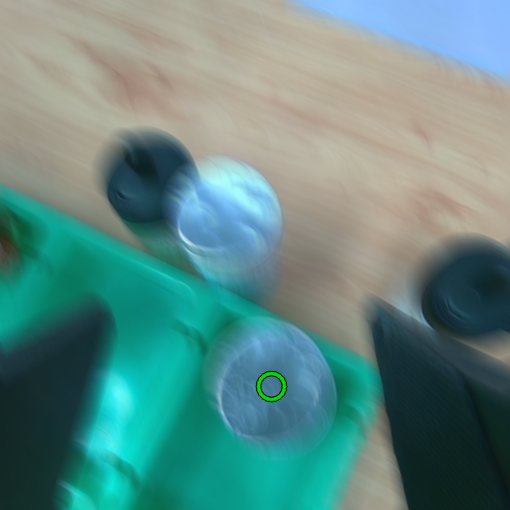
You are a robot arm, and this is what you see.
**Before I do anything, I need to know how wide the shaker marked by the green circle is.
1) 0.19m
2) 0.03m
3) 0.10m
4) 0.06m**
4

